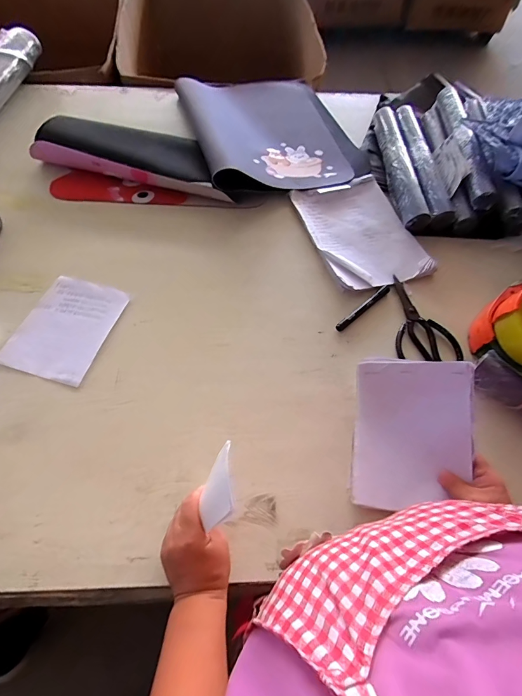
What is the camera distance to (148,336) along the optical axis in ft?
1.990

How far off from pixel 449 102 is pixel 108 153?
81.2 centimetres

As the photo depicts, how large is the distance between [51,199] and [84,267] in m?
0.221

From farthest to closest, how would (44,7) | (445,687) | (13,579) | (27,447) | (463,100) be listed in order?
(44,7) > (463,100) > (27,447) > (13,579) > (445,687)

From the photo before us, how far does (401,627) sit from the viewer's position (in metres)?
0.212

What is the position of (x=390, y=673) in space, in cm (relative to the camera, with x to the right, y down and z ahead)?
(6.9, 17.4, 19.0)

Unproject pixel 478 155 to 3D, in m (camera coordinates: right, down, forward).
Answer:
(0.472, -0.418, 0.773)

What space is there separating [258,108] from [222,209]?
0.388m

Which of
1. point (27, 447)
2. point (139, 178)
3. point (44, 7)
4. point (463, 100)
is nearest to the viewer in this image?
point (27, 447)

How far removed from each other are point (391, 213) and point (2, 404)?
0.798 metres

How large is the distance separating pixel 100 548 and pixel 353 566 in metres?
0.344

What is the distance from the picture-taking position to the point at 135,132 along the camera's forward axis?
80.5 cm

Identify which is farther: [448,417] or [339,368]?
[339,368]

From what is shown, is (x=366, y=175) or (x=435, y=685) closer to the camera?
(x=435, y=685)

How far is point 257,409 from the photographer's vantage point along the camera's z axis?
1.836ft

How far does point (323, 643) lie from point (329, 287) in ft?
1.759

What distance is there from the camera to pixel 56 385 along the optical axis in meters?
0.558

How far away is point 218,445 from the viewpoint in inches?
20.83

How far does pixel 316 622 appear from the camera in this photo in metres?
0.238

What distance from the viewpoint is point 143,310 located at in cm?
63.5

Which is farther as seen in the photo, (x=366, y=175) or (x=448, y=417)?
(x=366, y=175)

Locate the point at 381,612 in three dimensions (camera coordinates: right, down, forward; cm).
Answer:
(7.6, 16.6, 22.4)

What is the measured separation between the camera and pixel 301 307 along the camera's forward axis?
648mm
